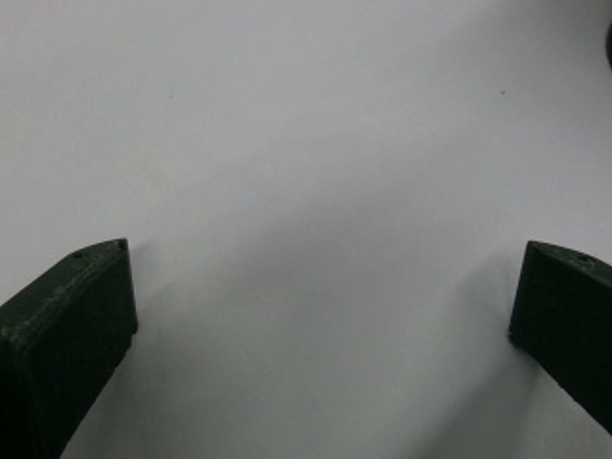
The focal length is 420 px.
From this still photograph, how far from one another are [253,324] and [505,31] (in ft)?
0.443

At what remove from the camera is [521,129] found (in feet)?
0.428

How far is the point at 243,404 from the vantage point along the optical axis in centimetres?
9.4

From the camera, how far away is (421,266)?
0.110 m

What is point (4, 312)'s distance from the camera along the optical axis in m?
0.058

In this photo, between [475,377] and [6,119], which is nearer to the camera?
[475,377]

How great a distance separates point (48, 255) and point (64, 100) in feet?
0.185

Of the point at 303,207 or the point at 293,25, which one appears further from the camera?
the point at 293,25

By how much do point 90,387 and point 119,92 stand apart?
0.100m

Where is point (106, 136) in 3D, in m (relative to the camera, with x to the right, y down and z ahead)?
(-0.063, -0.029, 0.127)

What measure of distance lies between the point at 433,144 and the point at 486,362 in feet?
0.209

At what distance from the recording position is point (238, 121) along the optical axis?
0.427 ft

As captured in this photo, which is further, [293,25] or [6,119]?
[293,25]

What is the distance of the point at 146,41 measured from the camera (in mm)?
146

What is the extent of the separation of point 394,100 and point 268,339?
0.279ft

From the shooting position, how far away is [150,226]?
11.3 cm

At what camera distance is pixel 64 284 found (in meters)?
0.067

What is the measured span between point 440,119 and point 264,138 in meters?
0.055

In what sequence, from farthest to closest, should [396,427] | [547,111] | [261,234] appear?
[547,111]
[261,234]
[396,427]

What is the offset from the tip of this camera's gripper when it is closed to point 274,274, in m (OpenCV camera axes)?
(-0.013, 0.004, -0.006)

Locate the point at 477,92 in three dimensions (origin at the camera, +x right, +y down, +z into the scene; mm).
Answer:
(55, -44, 137)

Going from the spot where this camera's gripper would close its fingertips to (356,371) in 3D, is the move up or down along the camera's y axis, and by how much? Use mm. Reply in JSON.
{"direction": "down", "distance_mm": 26}

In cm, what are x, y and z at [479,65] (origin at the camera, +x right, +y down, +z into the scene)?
(5.8, -5.5, 14.2)

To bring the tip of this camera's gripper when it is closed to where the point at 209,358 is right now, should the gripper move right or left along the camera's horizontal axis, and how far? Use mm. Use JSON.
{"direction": "left", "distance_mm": 27}

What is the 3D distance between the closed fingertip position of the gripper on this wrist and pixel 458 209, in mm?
40

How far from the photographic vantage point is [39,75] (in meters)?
0.138

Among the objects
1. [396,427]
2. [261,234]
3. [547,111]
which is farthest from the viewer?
[547,111]
